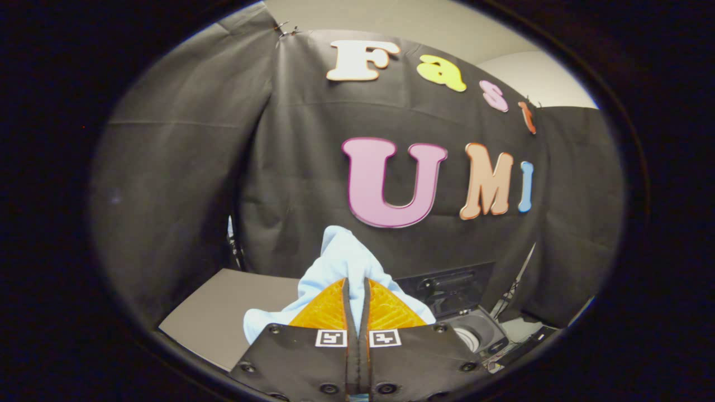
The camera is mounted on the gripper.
Estimate the camera's range to the spot at pixel (234, 196).
418 mm

Estimate the camera's range to the spot at pixel (480, 165).
522 mm

Estimate the camera's range to the spot at pixel (325, 121).
472 mm

Estimate the camera's range to the spot at pixel (387, 219).
541 mm

Estimate the camera's range to the spot at pixel (237, 181).
407 mm

